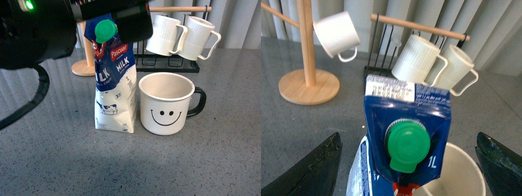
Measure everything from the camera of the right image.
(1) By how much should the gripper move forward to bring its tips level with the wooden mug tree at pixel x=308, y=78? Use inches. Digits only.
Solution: 10.0
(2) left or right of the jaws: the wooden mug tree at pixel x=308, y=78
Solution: left
